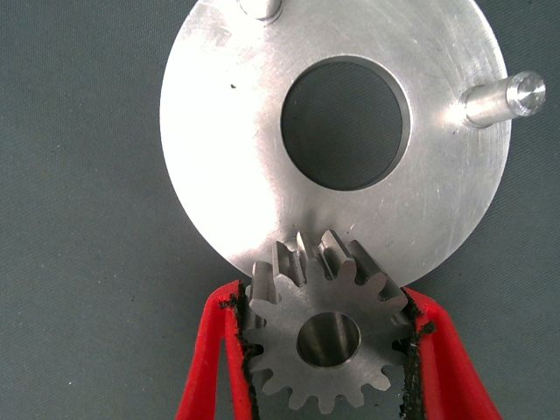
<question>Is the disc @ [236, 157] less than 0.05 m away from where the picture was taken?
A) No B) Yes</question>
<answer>A</answer>
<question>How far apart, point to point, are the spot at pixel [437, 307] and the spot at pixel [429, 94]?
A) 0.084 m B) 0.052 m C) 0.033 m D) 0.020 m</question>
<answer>A</answer>
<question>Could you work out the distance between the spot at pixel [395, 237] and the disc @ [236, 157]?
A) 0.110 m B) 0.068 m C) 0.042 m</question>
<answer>B</answer>
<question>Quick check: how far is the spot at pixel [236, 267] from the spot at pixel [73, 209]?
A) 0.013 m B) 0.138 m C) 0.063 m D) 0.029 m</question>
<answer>C</answer>
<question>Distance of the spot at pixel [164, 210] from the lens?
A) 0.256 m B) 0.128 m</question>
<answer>B</answer>
